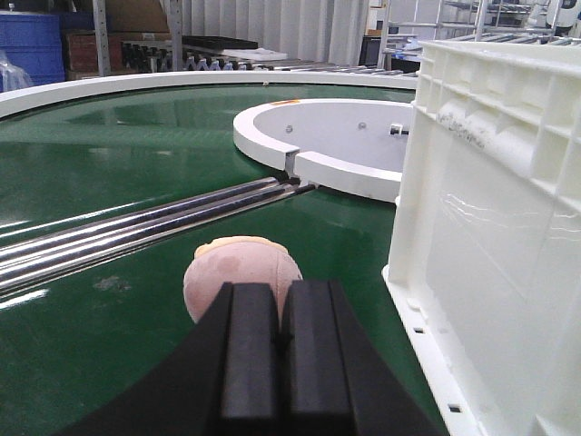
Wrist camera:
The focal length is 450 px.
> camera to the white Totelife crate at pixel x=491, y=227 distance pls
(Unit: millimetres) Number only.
272
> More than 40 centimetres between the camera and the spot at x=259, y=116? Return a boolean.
true
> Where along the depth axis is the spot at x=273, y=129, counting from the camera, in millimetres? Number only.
1034
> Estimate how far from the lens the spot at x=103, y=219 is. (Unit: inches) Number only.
21.5
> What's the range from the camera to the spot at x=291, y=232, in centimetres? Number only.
53.7
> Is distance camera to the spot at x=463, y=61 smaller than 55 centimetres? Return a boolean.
true
